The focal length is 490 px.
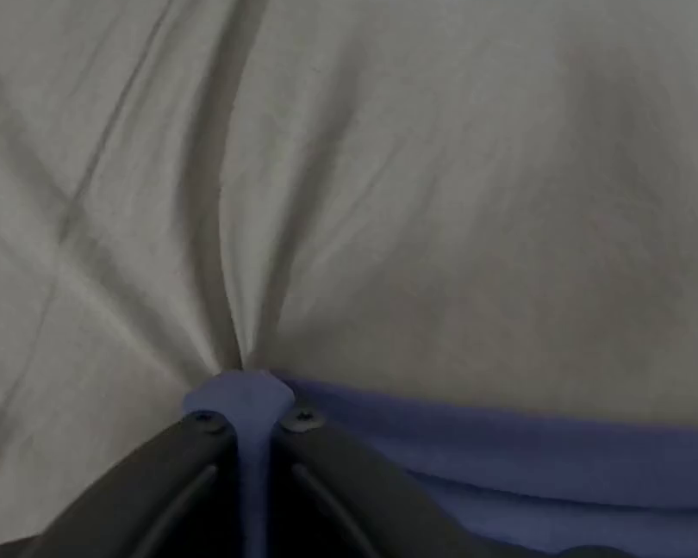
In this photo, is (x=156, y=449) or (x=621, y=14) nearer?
(x=156, y=449)

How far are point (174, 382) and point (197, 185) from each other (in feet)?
0.145

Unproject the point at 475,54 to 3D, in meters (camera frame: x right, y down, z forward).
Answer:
(0.033, -0.053, 0.110)

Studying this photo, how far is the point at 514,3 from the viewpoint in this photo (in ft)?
0.375

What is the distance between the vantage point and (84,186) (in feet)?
0.304

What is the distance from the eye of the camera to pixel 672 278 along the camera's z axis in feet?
0.407

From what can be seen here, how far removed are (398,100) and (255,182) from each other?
37 millimetres

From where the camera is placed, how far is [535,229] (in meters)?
0.117

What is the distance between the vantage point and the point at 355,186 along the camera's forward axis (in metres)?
0.106

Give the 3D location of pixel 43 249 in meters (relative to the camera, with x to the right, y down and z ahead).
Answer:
(-0.065, -0.004, 0.092)

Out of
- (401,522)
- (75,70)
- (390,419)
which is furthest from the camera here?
(390,419)

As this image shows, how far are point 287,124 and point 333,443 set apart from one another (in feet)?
0.216

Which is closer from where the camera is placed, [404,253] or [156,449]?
[156,449]

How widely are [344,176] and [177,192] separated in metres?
0.037

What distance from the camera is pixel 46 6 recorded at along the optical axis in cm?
9.0

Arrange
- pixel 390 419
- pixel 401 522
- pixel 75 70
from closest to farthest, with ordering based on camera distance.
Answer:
1. pixel 401 522
2. pixel 75 70
3. pixel 390 419

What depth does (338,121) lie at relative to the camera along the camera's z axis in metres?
0.104

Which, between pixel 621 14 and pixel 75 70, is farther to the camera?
pixel 621 14

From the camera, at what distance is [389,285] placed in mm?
112

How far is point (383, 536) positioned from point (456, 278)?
0.207 ft

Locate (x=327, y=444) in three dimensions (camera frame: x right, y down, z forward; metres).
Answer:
(-0.003, 0.030, 0.086)

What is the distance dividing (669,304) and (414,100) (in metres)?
0.093

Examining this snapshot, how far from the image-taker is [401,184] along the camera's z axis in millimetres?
108
